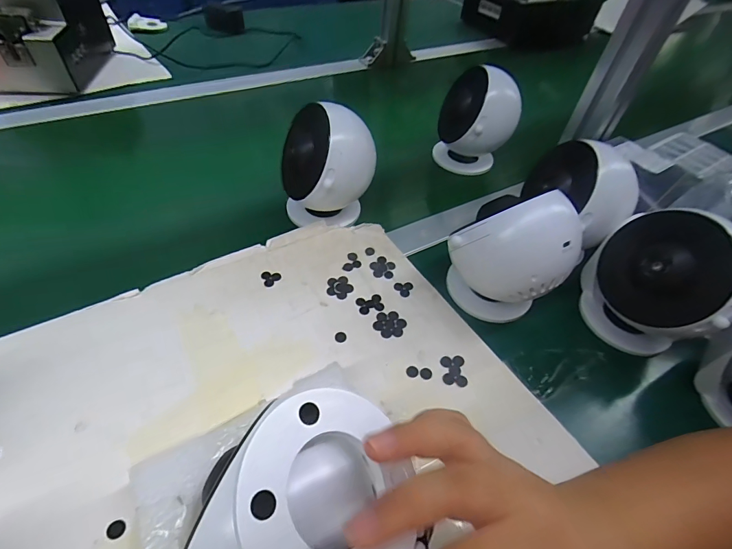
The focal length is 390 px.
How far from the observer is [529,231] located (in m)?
0.318

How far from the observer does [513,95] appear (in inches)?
19.21

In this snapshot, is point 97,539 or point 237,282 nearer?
point 97,539

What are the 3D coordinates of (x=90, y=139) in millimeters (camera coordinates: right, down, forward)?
(-744, -365, 1061)

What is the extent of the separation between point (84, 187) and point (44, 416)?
40.51 inches

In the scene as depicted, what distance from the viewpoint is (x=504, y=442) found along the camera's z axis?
0.996ft

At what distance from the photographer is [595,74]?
45.6 centimetres

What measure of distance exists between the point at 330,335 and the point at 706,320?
0.981 ft

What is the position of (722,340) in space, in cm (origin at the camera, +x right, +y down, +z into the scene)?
(30.2, 5.6, 33.3)

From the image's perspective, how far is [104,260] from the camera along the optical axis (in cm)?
116.5

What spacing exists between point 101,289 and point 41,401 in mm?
1047

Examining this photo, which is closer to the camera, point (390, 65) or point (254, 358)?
point (254, 358)

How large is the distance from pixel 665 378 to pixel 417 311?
0.756 feet

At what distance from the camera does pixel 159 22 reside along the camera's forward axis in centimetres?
80.2

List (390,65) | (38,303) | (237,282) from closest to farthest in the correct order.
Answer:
(237,282) < (390,65) < (38,303)

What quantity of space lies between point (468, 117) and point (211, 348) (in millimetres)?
400

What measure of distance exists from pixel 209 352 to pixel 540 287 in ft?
0.913

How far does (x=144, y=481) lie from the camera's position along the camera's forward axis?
0.231 metres

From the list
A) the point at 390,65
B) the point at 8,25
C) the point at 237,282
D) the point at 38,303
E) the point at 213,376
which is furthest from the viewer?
the point at 38,303

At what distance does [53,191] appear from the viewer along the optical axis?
1.045m

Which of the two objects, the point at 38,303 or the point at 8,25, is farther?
the point at 38,303

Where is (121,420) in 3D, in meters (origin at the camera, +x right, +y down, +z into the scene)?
(-0.179, 0.107, 0.287)

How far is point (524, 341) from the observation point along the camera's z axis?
14.32 inches
